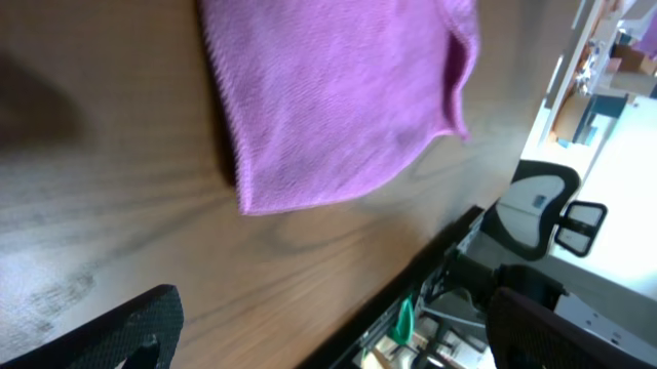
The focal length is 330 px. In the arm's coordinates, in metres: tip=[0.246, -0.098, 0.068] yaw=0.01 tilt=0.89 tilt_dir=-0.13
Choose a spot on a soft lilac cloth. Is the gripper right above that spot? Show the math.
Soft lilac cloth: at (343, 71)
Going straight down, the gripper lands at: (170, 192)
Offset right in the picture ≈ 0.114 m
Offset up in the picture ≈ 0.031 m
Picture right, in the arm's axes = (cos(yaw), sin(yaw)) = (cos(0.01), sin(0.01)) = (1.000, 0.010)
Picture up, in the arm's axes = (-sin(yaw), cos(yaw)) = (-0.010, 1.000)
Move = offset right * picture right + offset up * picture up = 0.114 * (1.000, 0.010) + 0.031 * (-0.010, 1.000) = (0.114, 0.032) m
Goal = tip + move = (0.246, -0.098) + (0.114, 0.032) = (0.360, -0.066) m
Distance to move = sqrt(0.114^2 + 0.032^2) = 0.118 m
Lined up (within 0.02 m)? 0.118 >= 0.02, so no
